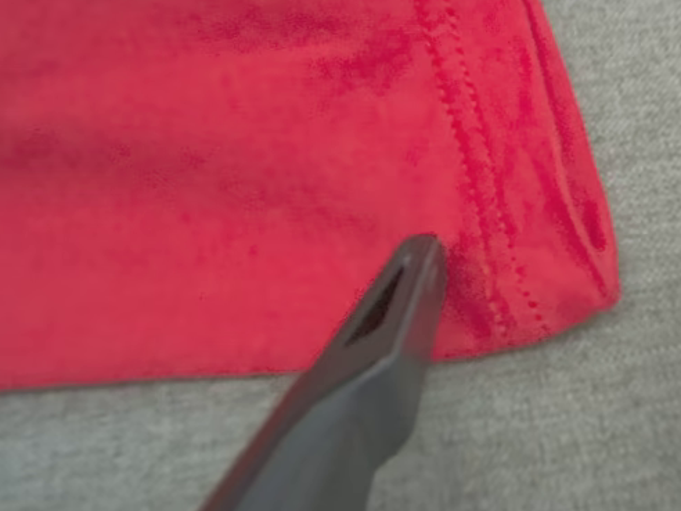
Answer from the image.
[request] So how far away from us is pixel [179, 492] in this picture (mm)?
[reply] around 108 millimetres
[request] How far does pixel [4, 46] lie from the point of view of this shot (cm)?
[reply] around 13.0 centimetres
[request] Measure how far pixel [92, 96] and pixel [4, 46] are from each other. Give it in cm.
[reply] around 1.8 centimetres
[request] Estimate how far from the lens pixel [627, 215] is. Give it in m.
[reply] around 0.097 metres
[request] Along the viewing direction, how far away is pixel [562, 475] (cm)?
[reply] around 8.9 centimetres
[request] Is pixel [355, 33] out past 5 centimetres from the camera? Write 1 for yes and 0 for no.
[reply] 1
